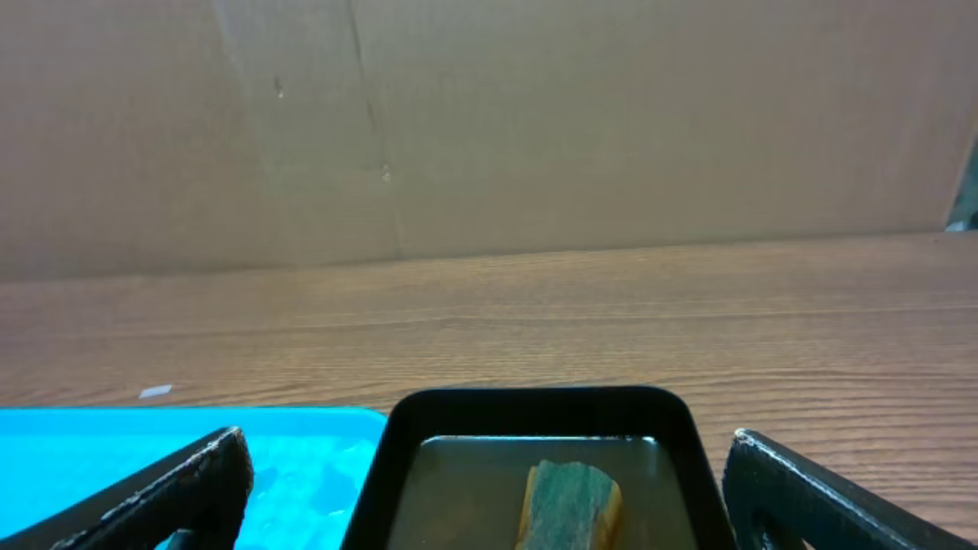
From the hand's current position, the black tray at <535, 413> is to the right.
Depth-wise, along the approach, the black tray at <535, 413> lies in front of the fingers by 7.7 in.
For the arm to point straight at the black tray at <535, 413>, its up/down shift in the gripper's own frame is 6.2 in down.
